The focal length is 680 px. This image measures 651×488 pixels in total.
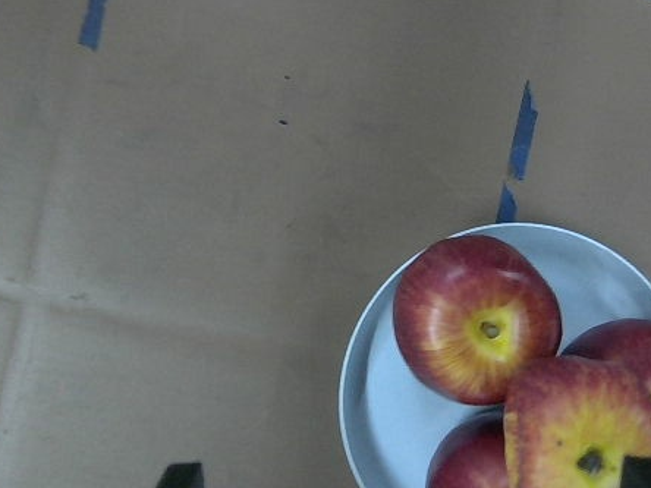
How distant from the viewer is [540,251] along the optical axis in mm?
352

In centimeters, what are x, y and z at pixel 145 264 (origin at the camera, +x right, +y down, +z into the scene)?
(-9.4, 1.1, 36.3)

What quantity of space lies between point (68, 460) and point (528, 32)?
333mm

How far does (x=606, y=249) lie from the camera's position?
344mm

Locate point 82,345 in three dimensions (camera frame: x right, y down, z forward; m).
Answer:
(-0.127, 0.053, 0.364)

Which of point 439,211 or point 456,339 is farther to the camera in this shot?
point 439,211

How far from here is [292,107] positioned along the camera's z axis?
1.182ft

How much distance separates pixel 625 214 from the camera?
0.36 metres

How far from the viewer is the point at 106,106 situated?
0.36 m

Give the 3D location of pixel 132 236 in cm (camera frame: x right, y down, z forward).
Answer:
(-10.1, -0.4, 36.2)

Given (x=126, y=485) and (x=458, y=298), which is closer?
(x=458, y=298)

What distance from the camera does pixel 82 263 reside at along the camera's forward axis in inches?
14.28

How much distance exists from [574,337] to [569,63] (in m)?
0.15

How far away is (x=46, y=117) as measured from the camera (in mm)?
361

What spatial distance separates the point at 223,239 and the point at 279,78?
9.0 centimetres

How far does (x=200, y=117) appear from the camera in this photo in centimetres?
36.1

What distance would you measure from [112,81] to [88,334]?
13.4cm

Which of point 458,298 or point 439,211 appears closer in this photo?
point 458,298

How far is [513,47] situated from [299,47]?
0.376 feet

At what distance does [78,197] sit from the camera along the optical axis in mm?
362

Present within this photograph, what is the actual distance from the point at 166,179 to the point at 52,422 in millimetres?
141
